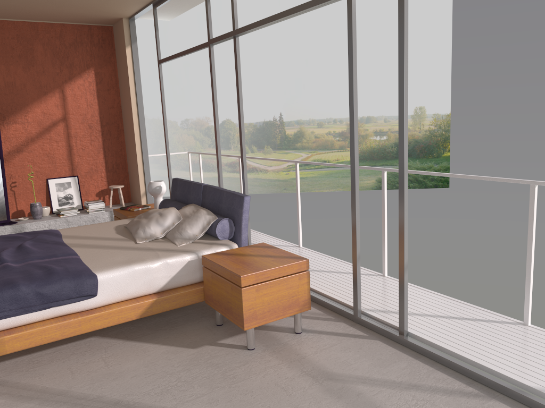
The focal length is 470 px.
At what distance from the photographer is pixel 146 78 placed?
79.6ft

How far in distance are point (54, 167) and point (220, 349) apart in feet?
17.4

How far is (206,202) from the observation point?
15.0ft

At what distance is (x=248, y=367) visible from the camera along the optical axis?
10.00 ft

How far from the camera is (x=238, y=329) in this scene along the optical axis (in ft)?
11.8

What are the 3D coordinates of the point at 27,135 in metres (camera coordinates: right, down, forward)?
(-3.69, -1.03, 7.10)

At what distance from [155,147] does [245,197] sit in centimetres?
2194

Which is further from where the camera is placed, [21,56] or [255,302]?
[21,56]

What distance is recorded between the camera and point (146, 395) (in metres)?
2.79

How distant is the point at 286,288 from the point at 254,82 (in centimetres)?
2141

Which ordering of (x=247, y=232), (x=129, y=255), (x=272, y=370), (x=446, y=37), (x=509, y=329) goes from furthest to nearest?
(x=446, y=37), (x=247, y=232), (x=129, y=255), (x=509, y=329), (x=272, y=370)

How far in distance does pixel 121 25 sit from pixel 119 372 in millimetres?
5763

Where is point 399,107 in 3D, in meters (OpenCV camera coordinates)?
(0.81, -0.62, 2.99)

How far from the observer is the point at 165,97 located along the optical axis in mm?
24318

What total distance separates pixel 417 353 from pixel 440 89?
21765 mm

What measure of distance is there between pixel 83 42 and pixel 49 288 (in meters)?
5.43

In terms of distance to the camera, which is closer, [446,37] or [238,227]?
[238,227]

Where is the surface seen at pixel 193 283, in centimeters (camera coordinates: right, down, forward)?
(-63, 64, 375)

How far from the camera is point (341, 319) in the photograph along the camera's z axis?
12.1 ft

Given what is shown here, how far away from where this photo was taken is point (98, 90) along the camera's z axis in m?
7.55

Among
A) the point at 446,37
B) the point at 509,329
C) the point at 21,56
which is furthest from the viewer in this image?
the point at 446,37

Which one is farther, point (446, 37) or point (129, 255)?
point (446, 37)

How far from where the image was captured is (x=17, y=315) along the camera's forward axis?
10.0 ft
